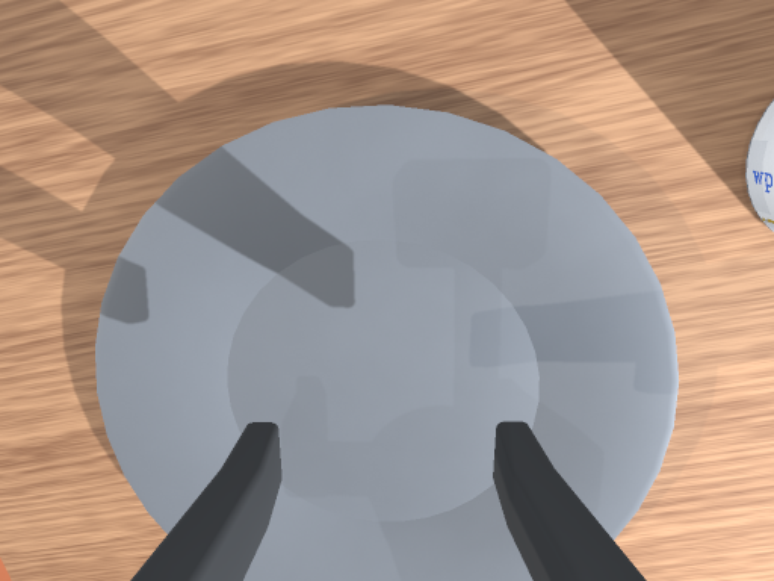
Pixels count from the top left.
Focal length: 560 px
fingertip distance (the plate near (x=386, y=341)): 59 millimeters.
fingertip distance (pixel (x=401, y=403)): 60 millimeters.
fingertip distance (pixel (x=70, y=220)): 153 millimeters.
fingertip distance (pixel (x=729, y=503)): 166 millimeters.
